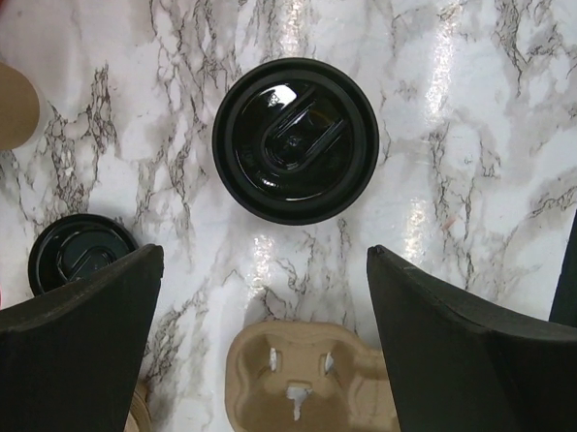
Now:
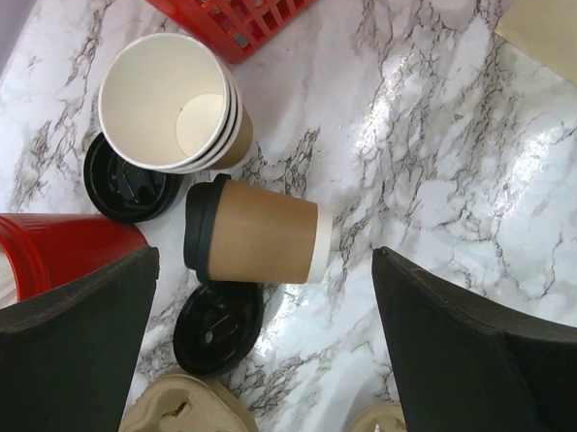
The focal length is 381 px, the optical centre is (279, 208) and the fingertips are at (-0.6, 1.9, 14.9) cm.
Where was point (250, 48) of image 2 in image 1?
out of view
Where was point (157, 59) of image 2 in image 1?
out of view
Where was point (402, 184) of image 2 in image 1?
[211, 94]
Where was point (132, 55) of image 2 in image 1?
out of view
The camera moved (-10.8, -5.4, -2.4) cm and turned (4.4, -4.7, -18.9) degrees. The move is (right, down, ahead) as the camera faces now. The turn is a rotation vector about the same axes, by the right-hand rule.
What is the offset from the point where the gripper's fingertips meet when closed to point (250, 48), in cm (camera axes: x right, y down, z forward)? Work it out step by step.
Match in image 1: out of view, so can't triangulate
Depth by eye ≈ 33.5 cm
Right of the camera = (x − centre x) × depth ÷ focal length = (250 − 279) × 33.5 ÷ 381 = -2.5 cm
Down from the camera = (y − centre y) × depth ÷ focal length = (48 − 208) × 33.5 ÷ 381 = -14.1 cm
From the fingertips = (right, down, depth) − fingertips = (-2.5, -14.1, 33.5) − (-0.6, 1.9, 14.9) = (-1.9, -16.0, 18.6) cm
Between the fingers? no
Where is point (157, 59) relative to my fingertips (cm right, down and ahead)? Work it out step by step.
Match in image 1: out of view, so can't triangulate
Depth by eye ≈ 25.9 cm
Right of the camera = (x − centre x) × depth ÷ focal length = (157 − 279) × 25.9 ÷ 381 = -8.3 cm
Down from the camera = (y − centre y) × depth ÷ focal length = (59 − 208) × 25.9 ÷ 381 = -10.1 cm
From the fingertips = (right, down, depth) − fingertips = (-8.3, -10.1, 25.9) − (-0.6, 1.9, 14.9) = (-7.7, -12.0, 11.0) cm
Between the fingers? no
